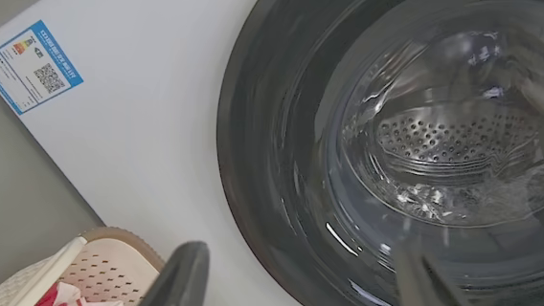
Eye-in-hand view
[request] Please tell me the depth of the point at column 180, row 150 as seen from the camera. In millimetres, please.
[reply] about 539 millimetres
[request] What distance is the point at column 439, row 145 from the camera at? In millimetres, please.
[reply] about 503 millimetres
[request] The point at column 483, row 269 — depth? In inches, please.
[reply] about 20.7 inches
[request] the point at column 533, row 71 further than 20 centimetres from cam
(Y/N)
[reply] Y
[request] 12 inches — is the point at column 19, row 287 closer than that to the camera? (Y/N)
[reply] N
